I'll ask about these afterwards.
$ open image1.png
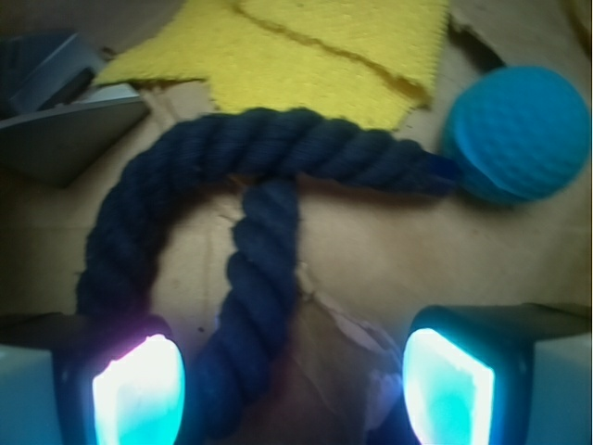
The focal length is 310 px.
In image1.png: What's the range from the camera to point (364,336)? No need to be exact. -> 77 mm.
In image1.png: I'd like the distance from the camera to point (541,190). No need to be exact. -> 80 mm.
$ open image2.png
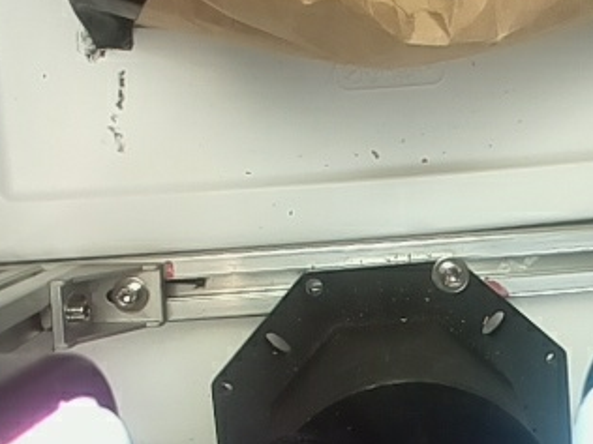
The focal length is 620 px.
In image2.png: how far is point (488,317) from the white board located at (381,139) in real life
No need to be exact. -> 94 mm.
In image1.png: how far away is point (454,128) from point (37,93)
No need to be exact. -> 140 mm.
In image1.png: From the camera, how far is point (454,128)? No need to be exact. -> 90 mm.
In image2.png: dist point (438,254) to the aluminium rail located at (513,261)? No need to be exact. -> 35 mm.
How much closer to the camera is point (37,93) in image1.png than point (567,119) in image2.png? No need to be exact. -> 172 mm.
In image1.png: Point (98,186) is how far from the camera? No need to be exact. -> 107 mm.
